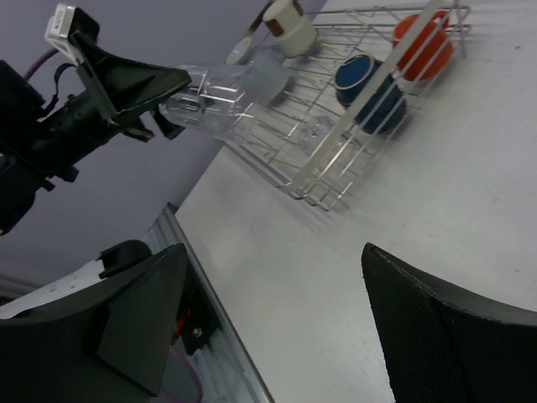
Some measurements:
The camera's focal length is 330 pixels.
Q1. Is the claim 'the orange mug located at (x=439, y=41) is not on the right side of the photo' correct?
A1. no

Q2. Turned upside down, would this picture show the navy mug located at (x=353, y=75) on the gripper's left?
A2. yes

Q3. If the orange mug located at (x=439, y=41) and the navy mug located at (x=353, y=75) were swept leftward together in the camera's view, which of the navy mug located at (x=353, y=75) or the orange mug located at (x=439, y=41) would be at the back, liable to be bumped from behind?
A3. the orange mug

